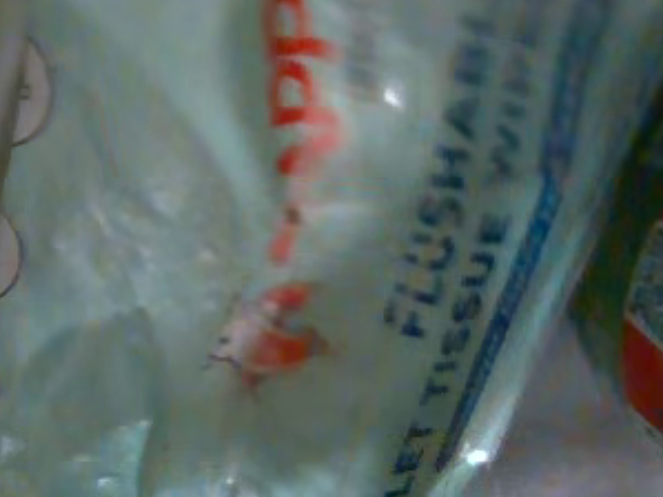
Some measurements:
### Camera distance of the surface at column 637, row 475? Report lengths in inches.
4.9 in

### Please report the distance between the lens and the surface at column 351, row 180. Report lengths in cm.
8.6 cm

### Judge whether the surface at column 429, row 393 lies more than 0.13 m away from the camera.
no

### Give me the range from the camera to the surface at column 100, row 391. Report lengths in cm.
8.8 cm

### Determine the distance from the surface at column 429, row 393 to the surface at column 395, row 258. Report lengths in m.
0.018 m

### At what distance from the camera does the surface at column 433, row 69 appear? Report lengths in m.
0.087 m

